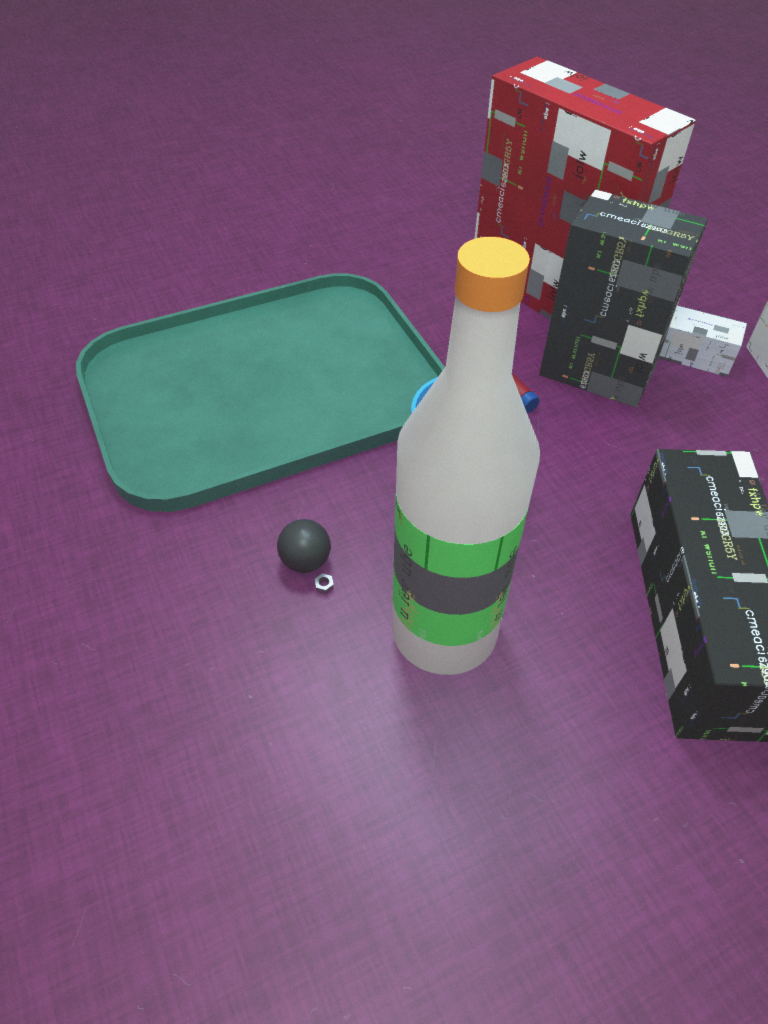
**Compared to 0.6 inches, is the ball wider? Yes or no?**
yes

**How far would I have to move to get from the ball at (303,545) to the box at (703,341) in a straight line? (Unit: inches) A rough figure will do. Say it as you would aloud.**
seventeen inches

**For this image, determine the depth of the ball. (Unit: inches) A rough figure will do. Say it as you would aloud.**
twenty-two inches

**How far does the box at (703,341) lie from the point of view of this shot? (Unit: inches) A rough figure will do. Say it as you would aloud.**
twenty-eight inches

